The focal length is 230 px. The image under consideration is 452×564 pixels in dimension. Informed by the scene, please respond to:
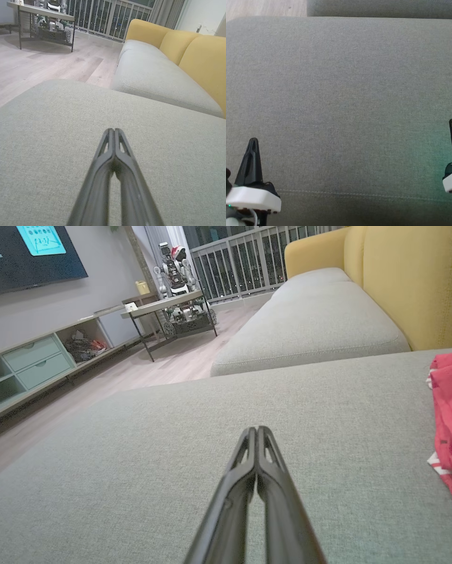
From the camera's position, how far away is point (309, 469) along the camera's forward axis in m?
0.21

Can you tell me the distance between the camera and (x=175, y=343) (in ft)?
9.18

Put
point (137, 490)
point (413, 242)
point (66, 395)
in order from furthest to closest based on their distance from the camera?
point (66, 395), point (413, 242), point (137, 490)

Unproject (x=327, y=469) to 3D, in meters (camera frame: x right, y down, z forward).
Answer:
(0.093, 0.069, 0.201)

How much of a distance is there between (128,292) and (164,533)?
3698 mm

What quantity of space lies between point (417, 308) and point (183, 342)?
2.42 meters

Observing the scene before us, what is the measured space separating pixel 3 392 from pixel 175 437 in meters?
2.24

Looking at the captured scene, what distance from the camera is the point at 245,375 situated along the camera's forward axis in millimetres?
470

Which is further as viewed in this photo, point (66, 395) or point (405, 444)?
point (66, 395)

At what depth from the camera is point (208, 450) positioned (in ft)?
0.91

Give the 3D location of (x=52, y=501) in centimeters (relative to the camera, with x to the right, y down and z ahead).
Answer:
(-21.5, 13.4, 29.8)

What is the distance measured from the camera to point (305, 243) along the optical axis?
2426mm

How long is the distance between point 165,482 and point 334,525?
0.583 ft

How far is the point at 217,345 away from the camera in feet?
7.36

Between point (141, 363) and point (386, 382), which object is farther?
point (141, 363)

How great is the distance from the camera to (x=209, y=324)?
9.994ft

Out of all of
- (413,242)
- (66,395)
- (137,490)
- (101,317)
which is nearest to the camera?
(137,490)

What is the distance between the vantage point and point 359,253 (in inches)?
54.28

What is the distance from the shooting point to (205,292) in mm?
4220

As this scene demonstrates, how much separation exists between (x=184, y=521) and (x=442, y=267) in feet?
2.06

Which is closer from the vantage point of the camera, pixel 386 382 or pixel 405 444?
pixel 405 444

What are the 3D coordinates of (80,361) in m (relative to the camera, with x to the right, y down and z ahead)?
(-1.379, -0.316, 2.404)

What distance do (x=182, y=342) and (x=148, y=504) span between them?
2.62 metres
